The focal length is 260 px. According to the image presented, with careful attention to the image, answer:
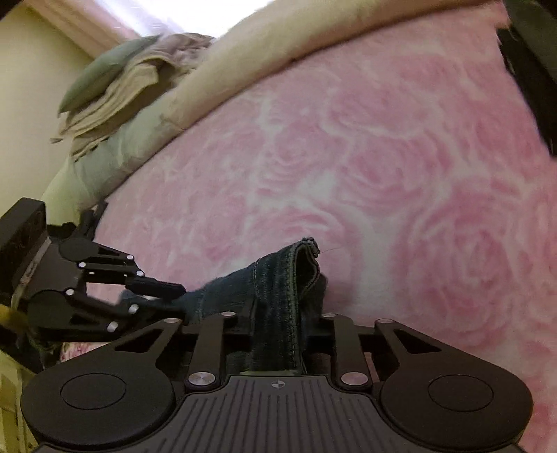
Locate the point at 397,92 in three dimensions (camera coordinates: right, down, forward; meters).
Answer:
(0.152, -0.178, 0.255)

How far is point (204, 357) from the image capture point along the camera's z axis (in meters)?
0.065

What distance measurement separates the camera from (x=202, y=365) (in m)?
0.062

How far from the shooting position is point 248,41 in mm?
472

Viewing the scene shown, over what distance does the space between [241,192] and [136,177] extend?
1.875 feet

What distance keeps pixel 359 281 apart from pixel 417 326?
0.195ft

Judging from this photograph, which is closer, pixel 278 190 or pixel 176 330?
pixel 176 330

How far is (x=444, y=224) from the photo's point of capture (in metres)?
0.168

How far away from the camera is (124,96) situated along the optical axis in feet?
2.214

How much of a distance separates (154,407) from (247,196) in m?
0.292

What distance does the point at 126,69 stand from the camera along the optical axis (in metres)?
0.645

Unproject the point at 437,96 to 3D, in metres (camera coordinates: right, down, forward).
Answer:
(0.184, -0.158, 0.215)

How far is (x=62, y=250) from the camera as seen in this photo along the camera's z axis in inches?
7.25

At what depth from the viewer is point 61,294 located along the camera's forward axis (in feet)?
0.490

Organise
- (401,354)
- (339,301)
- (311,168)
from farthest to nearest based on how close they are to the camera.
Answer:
(311,168), (339,301), (401,354)

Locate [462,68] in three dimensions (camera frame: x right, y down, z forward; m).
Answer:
(0.234, -0.210, 0.203)

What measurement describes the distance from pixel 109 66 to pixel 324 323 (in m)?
1.029

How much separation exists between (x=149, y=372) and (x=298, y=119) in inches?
14.17

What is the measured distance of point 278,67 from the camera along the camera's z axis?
1.589 ft

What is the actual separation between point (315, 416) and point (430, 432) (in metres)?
0.025

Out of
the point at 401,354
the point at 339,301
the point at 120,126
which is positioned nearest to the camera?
the point at 401,354

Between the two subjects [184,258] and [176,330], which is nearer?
[176,330]

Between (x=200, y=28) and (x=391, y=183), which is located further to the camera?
(x=200, y=28)
